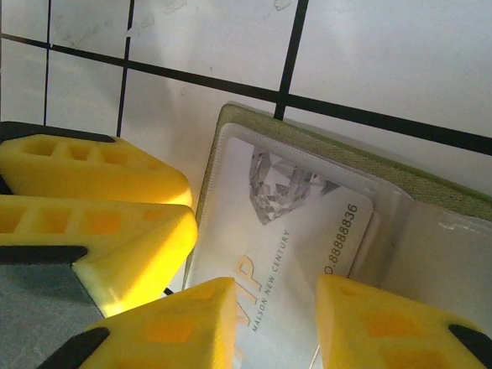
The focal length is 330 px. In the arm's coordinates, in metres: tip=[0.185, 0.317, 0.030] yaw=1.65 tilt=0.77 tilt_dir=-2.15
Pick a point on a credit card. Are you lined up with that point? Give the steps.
Credit card: at (294, 218)
Where the gripper would land if it went straight down: (299, 281)
Offset right in the image ≈ -0.001 m
Offset up in the image ≈ 0.019 m
Image right, in the arm's axes = (cos(yaw), sin(yaw)) = (cos(1.65), sin(1.65)) = (-0.079, 0.997)
Image up, in the arm's axes = (-sin(yaw), cos(yaw)) = (-0.997, -0.079)
Move = offset right × image right + offset up × image up = -0.001 × (-0.079, 0.997) + 0.019 × (-0.997, -0.079) = (-0.019, -0.002) m
Target = tip + move = (0.185, 0.317) + (-0.019, -0.002) = (0.166, 0.315) m
Length of the move = √((-0.019)² + (-0.002)²) = 0.019 m
Lined up (within 0.02 m)? 0.019 < 0.02, so yes
